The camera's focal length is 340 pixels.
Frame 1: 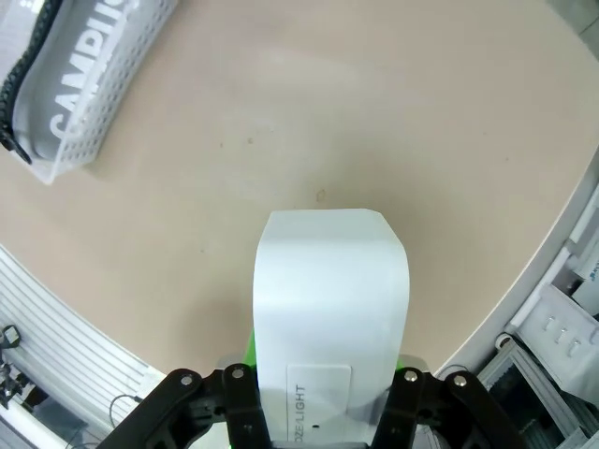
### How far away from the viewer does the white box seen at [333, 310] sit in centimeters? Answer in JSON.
{"value_cm": 9.1}

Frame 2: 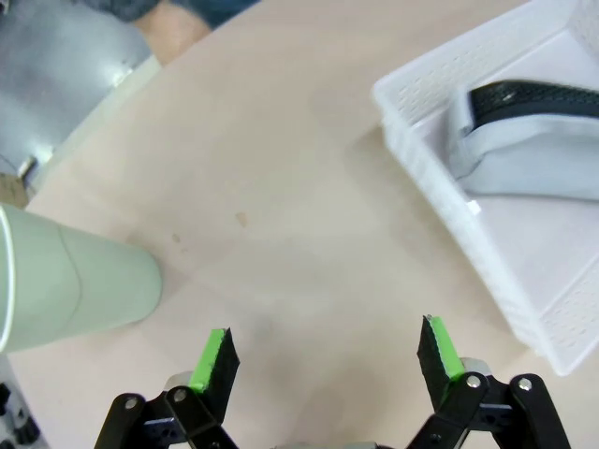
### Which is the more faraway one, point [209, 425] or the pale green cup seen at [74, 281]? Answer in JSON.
{"value": "pale green cup seen at [74, 281]"}

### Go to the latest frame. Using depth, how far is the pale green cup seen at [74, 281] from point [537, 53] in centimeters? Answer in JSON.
{"value_cm": 42.6}

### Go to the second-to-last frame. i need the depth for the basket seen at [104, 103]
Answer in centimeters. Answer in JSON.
{"value_cm": 25.6}

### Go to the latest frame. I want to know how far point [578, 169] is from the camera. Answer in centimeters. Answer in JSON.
{"value_cm": 19.7}

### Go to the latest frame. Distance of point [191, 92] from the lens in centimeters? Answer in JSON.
{"value_cm": 29.8}

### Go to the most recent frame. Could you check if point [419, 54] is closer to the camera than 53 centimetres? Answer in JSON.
{"value": true}

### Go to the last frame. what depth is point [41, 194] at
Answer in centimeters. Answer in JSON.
{"value_cm": 31.6}

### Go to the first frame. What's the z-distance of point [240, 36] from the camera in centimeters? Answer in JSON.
{"value_cm": 26.1}

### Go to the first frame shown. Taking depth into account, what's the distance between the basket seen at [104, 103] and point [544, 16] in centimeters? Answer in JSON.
{"value_cm": 43.8}

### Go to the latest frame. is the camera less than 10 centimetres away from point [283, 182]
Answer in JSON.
{"value": false}

